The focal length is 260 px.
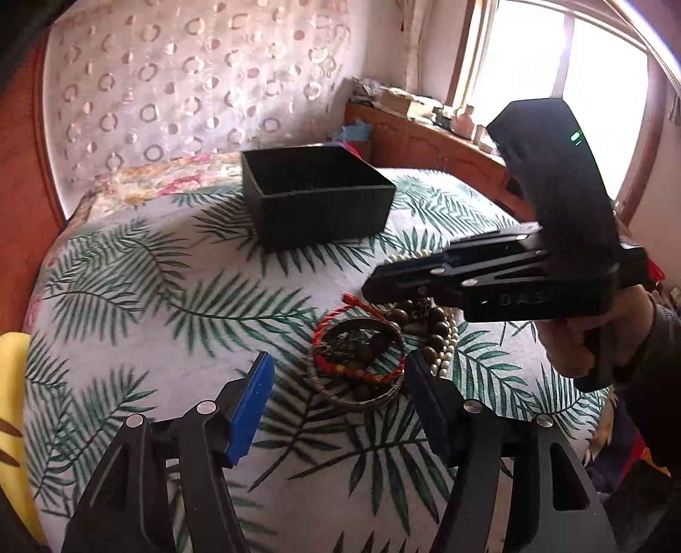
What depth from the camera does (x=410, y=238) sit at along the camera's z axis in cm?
27.3

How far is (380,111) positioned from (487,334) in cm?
196.1

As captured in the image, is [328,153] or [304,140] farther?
[304,140]

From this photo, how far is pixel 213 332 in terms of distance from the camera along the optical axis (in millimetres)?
162

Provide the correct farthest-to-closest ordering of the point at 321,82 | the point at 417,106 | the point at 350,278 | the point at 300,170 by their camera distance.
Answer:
the point at 321,82
the point at 417,106
the point at 300,170
the point at 350,278

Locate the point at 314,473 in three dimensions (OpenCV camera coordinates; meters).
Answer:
(-0.014, 0.096, 0.112)

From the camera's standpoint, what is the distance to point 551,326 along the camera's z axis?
0.119 meters

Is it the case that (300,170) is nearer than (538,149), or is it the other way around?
(538,149)

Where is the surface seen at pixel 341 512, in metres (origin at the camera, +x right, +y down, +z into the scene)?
(0.000, 0.114, 0.098)

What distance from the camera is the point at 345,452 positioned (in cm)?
12.3

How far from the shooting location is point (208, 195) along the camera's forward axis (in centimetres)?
28.7

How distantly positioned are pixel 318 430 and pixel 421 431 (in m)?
0.061

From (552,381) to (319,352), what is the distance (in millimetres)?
208

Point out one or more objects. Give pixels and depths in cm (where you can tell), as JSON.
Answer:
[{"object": "cluttered wooden headboard shelf", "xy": [426, 128], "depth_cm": 134.8}, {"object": "window", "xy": [553, 68]}, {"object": "black box", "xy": [319, 196], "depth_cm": 20.1}, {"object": "red cord bracelet", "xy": [330, 321]}, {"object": "metal bangle", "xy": [360, 394]}, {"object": "patterned curtain", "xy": [192, 72]}]

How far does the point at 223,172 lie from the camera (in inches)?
38.99

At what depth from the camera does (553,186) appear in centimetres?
8.9

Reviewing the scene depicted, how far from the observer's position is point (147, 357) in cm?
13.7

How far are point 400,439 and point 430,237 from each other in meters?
0.222
